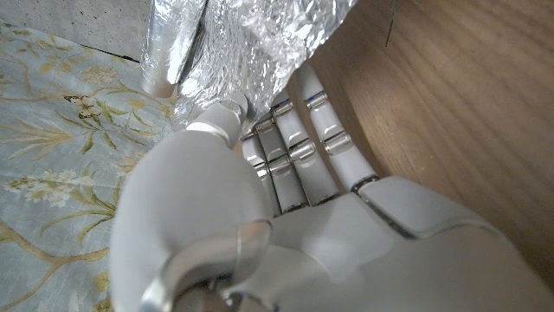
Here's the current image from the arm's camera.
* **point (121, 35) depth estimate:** 66.3 centimetres
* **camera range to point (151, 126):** 52.7 centimetres
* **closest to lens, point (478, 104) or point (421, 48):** point (478, 104)
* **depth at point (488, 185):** 10.2 centimetres
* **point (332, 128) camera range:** 10.2 centimetres
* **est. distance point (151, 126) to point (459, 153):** 61.2 centimetres
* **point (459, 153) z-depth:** 11.4 centimetres
